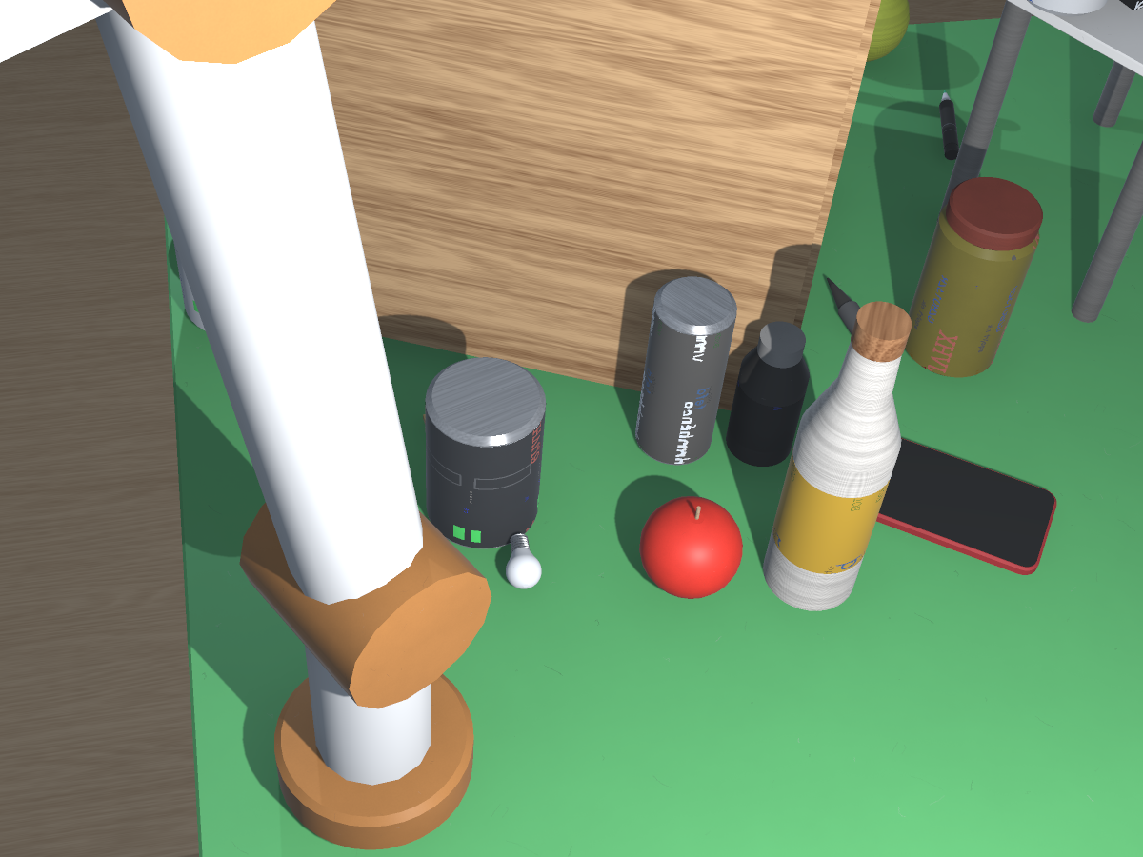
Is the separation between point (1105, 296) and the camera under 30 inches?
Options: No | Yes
No
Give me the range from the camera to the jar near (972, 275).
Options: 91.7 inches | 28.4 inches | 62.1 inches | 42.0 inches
42.0 inches
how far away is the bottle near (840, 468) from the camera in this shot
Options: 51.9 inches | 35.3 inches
35.3 inches
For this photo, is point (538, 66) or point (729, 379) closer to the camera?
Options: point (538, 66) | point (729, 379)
point (538, 66)
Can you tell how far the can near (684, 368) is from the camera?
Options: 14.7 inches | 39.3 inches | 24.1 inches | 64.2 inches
39.3 inches
